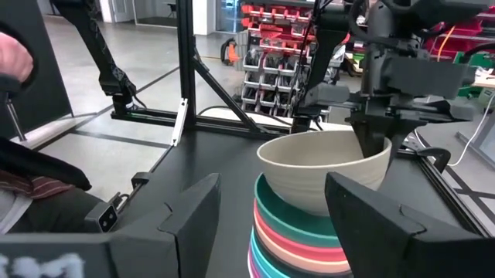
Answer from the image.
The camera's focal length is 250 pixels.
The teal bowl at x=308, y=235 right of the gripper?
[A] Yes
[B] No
A
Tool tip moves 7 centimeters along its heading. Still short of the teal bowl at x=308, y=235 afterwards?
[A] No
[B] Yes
B
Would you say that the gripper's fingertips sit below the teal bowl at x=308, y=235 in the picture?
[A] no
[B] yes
A
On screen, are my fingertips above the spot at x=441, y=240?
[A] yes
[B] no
A
